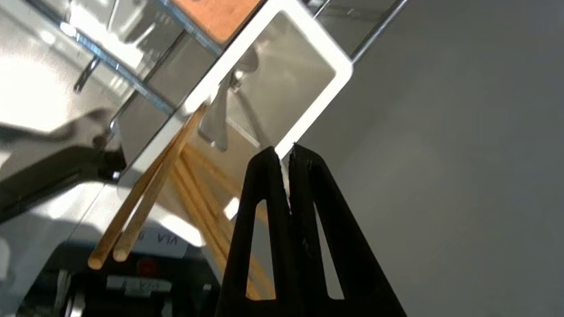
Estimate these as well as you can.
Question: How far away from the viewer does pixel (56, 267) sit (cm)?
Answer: 60.7

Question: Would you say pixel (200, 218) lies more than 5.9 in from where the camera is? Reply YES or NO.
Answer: YES

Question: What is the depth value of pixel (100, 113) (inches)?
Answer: 31.3

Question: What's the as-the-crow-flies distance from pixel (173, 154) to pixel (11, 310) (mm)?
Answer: 489

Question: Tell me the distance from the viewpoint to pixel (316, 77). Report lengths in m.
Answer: 0.311

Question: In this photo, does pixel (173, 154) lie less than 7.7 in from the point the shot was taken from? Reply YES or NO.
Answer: NO

